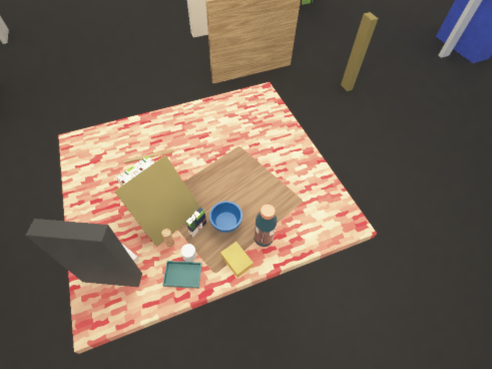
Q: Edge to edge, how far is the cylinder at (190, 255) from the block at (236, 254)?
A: 5.9cm
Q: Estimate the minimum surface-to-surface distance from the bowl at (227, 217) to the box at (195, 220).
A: 0.9cm
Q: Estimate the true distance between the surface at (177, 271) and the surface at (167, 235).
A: 8.9cm
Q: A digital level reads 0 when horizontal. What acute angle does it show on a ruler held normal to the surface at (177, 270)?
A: 90°
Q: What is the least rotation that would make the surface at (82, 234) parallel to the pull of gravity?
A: 89°
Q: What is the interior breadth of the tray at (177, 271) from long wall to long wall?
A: 5.2cm
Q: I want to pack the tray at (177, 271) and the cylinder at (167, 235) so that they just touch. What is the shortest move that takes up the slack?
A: 3.9cm
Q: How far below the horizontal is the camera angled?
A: 55°
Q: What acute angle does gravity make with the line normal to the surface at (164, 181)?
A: 49°
